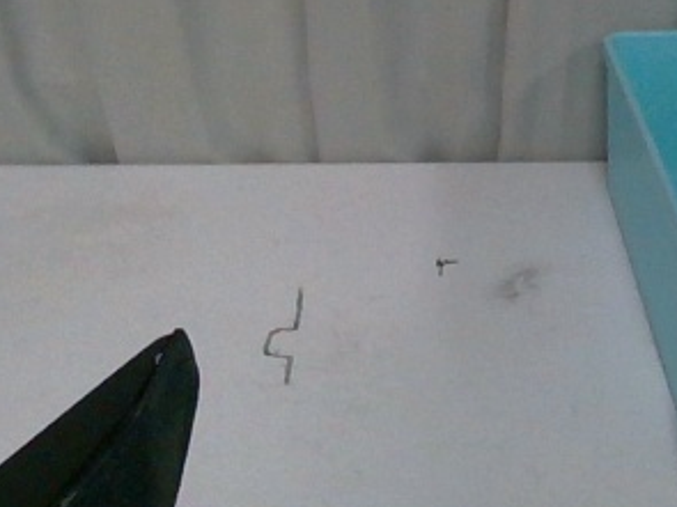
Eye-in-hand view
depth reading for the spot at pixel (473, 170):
60.1cm
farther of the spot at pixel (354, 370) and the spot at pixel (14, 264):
the spot at pixel (14, 264)
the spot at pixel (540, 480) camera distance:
40.5cm
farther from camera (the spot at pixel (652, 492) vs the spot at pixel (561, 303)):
the spot at pixel (561, 303)
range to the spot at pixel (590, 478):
40.3cm
